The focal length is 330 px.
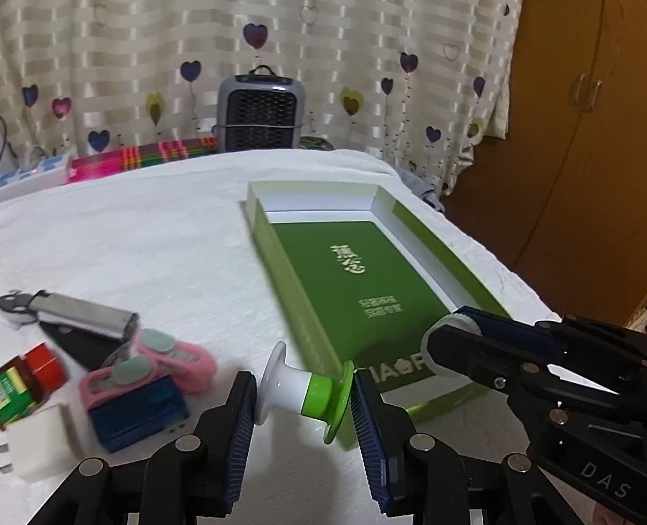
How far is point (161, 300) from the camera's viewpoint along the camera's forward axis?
21.1 centimetres

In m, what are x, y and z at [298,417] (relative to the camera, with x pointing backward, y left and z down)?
(-0.165, 0.013, 0.084)

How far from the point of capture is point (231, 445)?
0.072m

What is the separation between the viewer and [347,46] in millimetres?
685

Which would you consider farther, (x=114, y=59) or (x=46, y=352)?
(x=114, y=59)

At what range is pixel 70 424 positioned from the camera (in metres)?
0.120

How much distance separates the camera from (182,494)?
52 millimetres

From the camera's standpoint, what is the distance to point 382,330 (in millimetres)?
226

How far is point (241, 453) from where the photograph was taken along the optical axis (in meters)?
0.077

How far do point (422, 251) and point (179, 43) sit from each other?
58.7 cm

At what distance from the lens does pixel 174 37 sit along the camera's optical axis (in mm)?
480

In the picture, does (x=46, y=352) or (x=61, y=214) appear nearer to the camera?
(x=46, y=352)

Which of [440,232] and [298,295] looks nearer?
[298,295]

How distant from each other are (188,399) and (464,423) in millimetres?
167

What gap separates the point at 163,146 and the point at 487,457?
0.591 metres

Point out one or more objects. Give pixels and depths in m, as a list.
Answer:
- green-and-white knob (302, 392): 0.105 m
- table (142, 242): 0.257 m

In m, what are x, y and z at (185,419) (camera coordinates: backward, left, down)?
(-0.147, 0.072, 0.082)

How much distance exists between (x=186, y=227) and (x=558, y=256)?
0.953 metres
